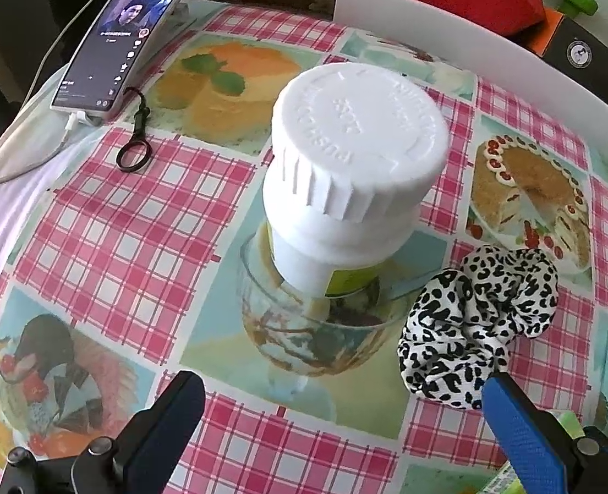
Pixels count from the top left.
(1) What's farther from the viewpoint: point (499,350) or point (382,298)?
Solution: point (382,298)
(2) What's farther from the viewpoint: point (391,125) or point (463,476)?
Solution: point (463,476)
(3) What's farther from the viewpoint: point (349,400) or point (231,33)?
Solution: point (231,33)
